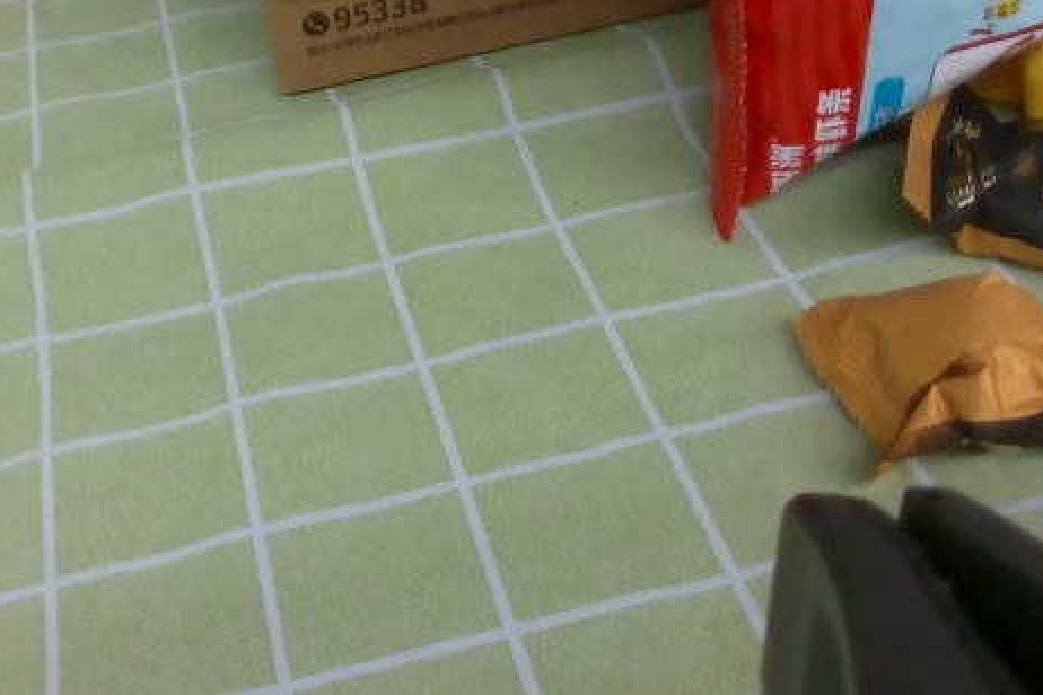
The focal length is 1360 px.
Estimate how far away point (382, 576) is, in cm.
29.9
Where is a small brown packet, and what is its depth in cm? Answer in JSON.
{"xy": [949, 366], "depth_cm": 28.6}
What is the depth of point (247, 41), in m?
0.471
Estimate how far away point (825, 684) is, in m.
0.097
